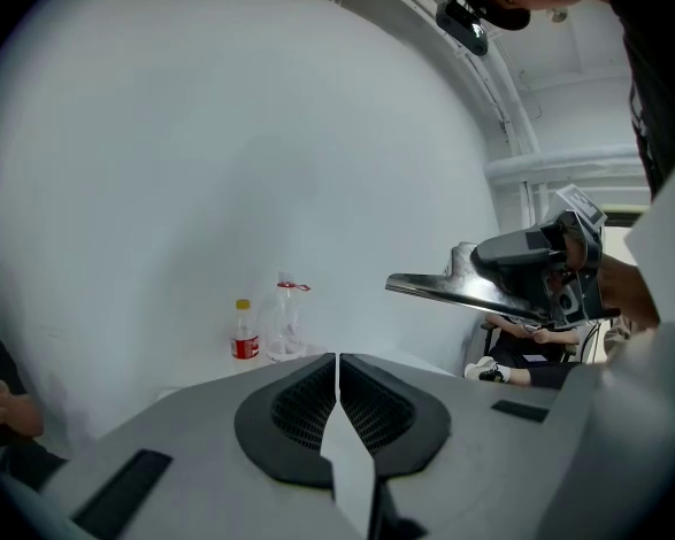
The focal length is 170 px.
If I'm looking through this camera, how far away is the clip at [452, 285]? Measured from the camera, the clip at [452, 285] is 155 mm away.
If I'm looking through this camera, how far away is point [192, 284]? Measured from the camera, point [192, 284] is 319 mm away.
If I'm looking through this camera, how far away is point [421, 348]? Measured from the camera, point [421, 348] is 753 mm away.
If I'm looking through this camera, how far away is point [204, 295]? Measured from the camera, point [204, 295] is 334 mm away.
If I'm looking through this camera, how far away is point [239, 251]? Measured from the camera, point [239, 251] is 364 mm away.
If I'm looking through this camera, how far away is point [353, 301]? Measured from the camera, point [353, 301] is 531 mm away.
